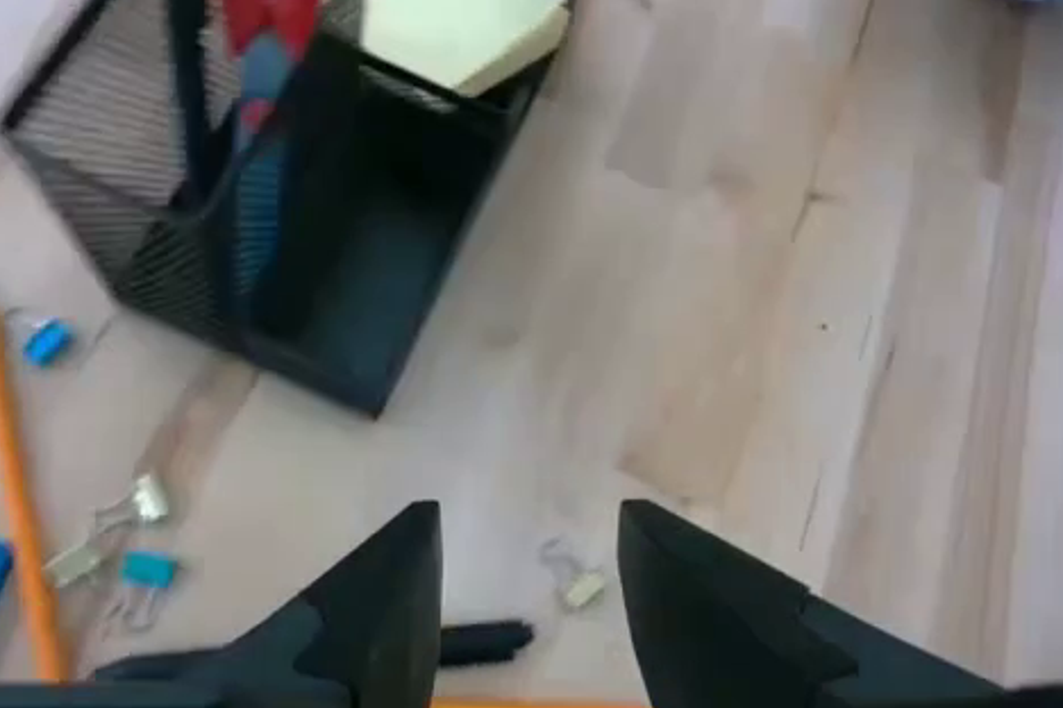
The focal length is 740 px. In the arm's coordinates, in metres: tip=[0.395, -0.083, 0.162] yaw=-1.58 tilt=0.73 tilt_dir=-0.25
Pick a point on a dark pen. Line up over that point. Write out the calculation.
Dark pen: at (482, 643)
Spot straight below the gripper: (401, 615)
Gap right in the image ≈ 0.027 m
Gap up in the image ≈ -0.009 m
Image right, in the arm's axes = (cos(yaw), sin(yaw)) = (cos(-1.58), sin(-1.58)) = (-0.009, -1.000)
Image up, in the arm's axes = (-sin(yaw), cos(yaw)) = (1.000, -0.009)
Move = gap right * image right + gap up * image up = 0.027 * (-0.009, -1.000) + (-0.009) * (1.000, -0.009) = (-0.009, -0.027) m
Target = tip + move = (0.395, -0.083) + (-0.009, -0.027) = (0.386, -0.110) m
Length of the move = sqrt((-0.009)^2 + (-0.027)^2) = 0.028 m
Lined up already (within 0.02 m)? 0.028 >= 0.02, so no
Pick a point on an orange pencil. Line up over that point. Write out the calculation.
Orange pencil: at (14, 482)
Spot straight below the gripper: (401, 615)
Gap right in the image ≈ -0.128 m
Gap up in the image ≈ 0.040 m
Image right, in the arm's axes = (cos(yaw), sin(yaw)) = (cos(-1.58), sin(-1.58)) = (-0.009, -1.000)
Image up, in the arm's axes = (-sin(yaw), cos(yaw)) = (1.000, -0.009)
Move = gap right * image right + gap up * image up = -0.128 * (-0.009, -1.000) + 0.040 * (1.000, -0.009) = (0.041, 0.128) m
Target = tip + move = (0.395, -0.083) + (0.041, 0.128) = (0.436, 0.045) m
Length of the move = sqrt(0.041^2 + 0.128^2) = 0.134 m
Lined up already (within 0.02 m)? 0.134 >= 0.02, so no
